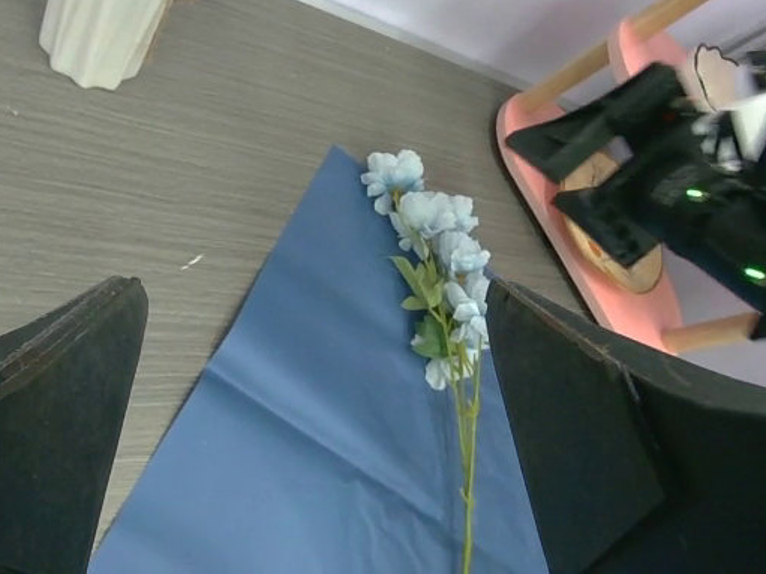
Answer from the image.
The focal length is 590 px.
Are the jaws located left of the blue paper at x=308, y=460 in this frame? Answer yes or no.
No.
Would moving the gripper ahead by 20 cm carry its fingertips past the blue paper at x=308, y=460? Answer yes or no.
Yes.
